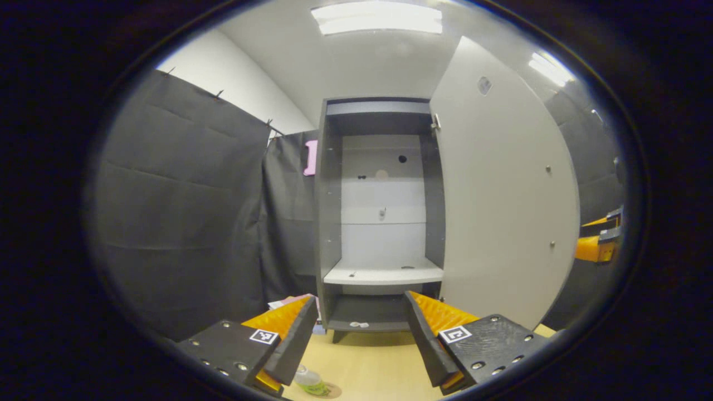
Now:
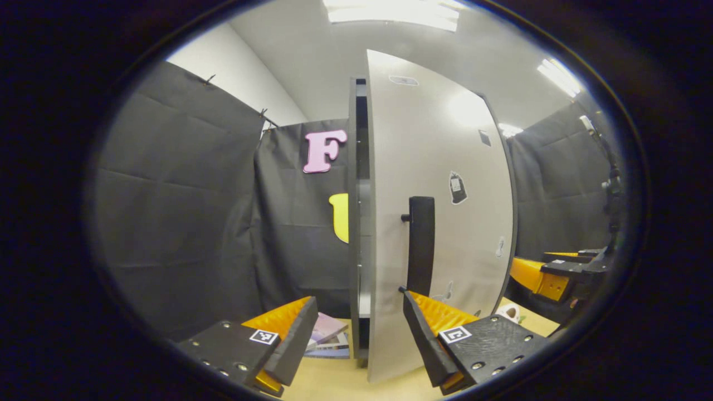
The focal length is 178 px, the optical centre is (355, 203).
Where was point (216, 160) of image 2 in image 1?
[229, 164]
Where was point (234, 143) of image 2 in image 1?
[244, 150]
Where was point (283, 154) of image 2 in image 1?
[287, 159]
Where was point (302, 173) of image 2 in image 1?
[303, 176]
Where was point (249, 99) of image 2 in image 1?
[256, 111]
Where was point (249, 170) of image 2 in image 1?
[258, 173]
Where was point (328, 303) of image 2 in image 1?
hidden
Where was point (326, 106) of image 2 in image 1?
hidden
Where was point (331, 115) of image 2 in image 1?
hidden
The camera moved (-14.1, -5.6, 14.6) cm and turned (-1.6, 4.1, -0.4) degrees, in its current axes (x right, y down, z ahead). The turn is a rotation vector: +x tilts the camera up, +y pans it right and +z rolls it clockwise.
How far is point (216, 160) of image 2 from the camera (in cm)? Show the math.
In image 1: (229, 164)
Lens distortion: too large to triangulate
Estimated depth ≈ 77.1 cm
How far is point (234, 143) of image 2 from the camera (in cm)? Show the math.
In image 1: (244, 150)
Lens distortion: too large to triangulate
Estimated depth ≈ 88.9 cm
